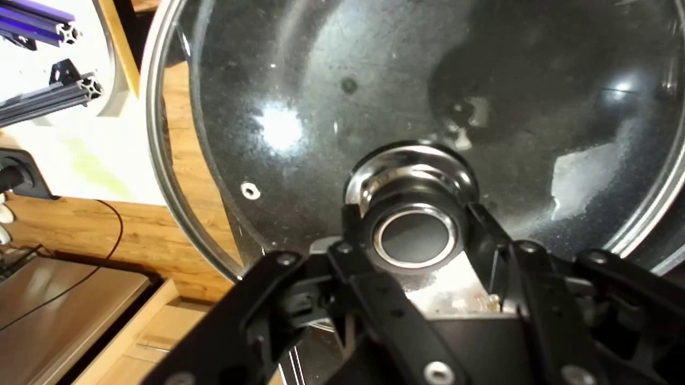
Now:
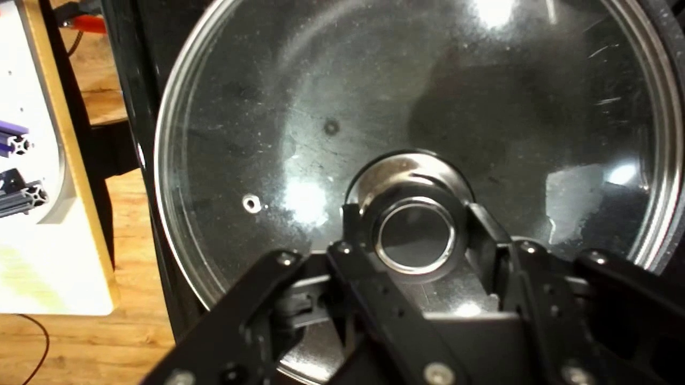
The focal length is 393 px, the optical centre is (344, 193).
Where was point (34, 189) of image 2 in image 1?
[89, 81]
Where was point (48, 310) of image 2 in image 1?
[118, 197]
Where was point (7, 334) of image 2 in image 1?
[88, 212]
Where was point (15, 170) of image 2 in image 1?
[68, 60]
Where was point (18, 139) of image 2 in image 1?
[66, 27]
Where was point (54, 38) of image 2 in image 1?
out of view
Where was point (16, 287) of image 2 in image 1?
[87, 176]
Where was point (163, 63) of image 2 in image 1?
out of view
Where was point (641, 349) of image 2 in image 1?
on the gripper
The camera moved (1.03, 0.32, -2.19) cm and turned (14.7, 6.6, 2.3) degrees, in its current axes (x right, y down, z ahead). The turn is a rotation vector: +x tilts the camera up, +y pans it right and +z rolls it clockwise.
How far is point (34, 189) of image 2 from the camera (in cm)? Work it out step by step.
Match in image 1: (89, 81)
Lens distortion: small
Without the rotation = (89, 81) rotated by (-14.7, -6.6, -2.3) degrees = (28, 191)
Shift in x = 28 - 34 = -6 px, too small to triangulate
Depth ≈ 47.3 cm
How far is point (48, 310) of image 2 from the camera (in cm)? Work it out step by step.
Match in image 1: (118, 197)
Lens distortion: small
Without the rotation = (118, 197) rotated by (-14.7, -6.6, -2.3) degrees = (44, 316)
Shift in y = 316 - 310 = 6 px, too small to triangulate
Depth ≈ 55.4 cm
